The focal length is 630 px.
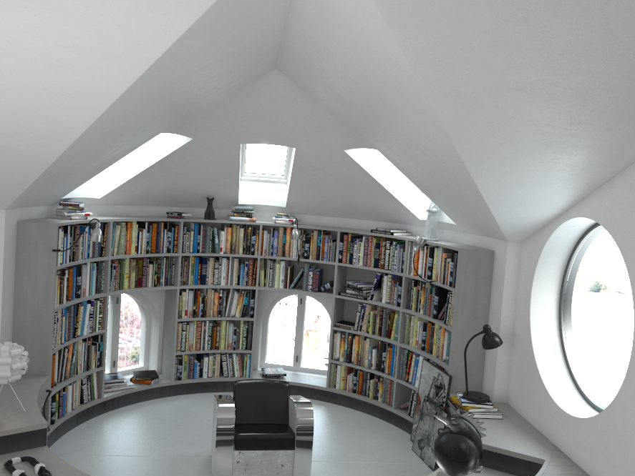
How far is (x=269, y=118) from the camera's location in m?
6.18

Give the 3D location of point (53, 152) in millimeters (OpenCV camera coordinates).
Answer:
(-1750, -567, 4167)

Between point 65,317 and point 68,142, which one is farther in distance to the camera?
point 65,317

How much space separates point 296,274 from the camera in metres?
7.59

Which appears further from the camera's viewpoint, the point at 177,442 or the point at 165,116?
the point at 177,442

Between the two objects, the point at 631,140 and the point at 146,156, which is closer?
the point at 631,140

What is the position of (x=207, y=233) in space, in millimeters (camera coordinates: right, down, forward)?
(-1281, -55, 7358)

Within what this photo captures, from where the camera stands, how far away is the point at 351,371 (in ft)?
24.8

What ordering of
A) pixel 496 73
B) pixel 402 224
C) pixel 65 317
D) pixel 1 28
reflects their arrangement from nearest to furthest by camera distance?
pixel 1 28
pixel 496 73
pixel 65 317
pixel 402 224

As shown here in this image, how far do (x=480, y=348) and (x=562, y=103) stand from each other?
3.19 m

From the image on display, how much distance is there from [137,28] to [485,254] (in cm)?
408

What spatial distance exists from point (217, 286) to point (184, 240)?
2.21ft

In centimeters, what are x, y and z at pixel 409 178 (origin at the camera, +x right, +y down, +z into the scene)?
(88, -57, 604)

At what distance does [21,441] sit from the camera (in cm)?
453

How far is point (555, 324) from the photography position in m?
5.50

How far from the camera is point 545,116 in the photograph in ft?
11.7

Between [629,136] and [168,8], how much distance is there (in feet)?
8.98

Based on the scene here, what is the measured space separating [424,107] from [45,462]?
3.47 metres

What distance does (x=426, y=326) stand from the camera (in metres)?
6.65

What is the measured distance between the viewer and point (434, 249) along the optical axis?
6.53 metres

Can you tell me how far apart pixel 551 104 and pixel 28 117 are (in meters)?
3.00

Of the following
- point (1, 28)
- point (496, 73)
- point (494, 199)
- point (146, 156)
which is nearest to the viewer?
point (1, 28)

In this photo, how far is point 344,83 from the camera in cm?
437
